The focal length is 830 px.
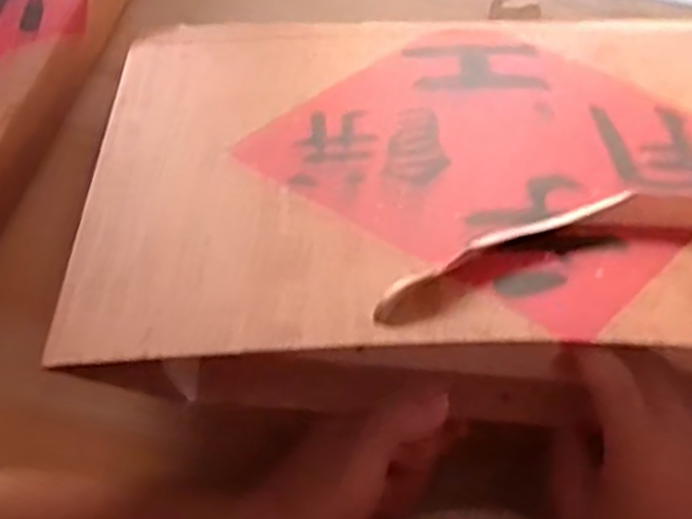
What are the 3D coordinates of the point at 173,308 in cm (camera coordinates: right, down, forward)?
(-8.6, 2.4, 40.6)

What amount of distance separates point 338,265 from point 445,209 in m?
0.072

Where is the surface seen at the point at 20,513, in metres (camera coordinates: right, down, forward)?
(-0.167, 0.129, 0.417)

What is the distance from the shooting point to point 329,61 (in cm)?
58.3

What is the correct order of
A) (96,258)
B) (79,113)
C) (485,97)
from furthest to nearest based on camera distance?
1. (79,113)
2. (485,97)
3. (96,258)

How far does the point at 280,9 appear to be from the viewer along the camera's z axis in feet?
2.149

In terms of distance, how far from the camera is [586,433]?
0.434 metres

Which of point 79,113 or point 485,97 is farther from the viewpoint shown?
point 79,113

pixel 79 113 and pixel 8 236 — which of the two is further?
pixel 79 113

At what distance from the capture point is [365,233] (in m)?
0.441

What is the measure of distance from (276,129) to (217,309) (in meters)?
0.155

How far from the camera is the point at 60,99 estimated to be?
0.594 metres

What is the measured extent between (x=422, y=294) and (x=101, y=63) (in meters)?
0.364

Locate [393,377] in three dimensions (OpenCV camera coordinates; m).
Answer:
(0.022, 0.058, 0.416)

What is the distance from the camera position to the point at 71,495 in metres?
0.429

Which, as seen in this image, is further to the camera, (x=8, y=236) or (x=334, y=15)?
(x=334, y=15)

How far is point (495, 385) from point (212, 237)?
16.7 cm

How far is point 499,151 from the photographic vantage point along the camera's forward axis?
19.54 inches

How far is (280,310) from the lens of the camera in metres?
0.399

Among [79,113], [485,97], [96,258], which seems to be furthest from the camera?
[79,113]

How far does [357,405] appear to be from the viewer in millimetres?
414

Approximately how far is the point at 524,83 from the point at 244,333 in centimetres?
28.3

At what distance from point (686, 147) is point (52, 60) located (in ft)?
1.377
